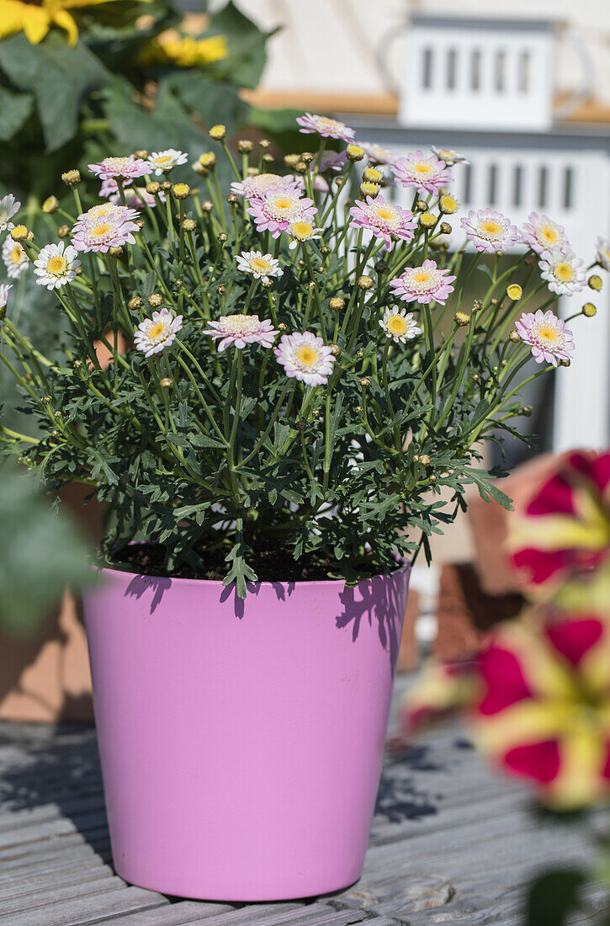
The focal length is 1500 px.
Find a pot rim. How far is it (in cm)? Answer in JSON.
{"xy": [257, 585], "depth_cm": 72.4}
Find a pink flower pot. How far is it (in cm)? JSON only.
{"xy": [241, 729], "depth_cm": 73.4}
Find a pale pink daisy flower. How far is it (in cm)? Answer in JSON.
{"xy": [241, 331], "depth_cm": 64.1}
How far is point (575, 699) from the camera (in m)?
0.44
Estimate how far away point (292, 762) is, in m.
0.74
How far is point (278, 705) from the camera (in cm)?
73.4
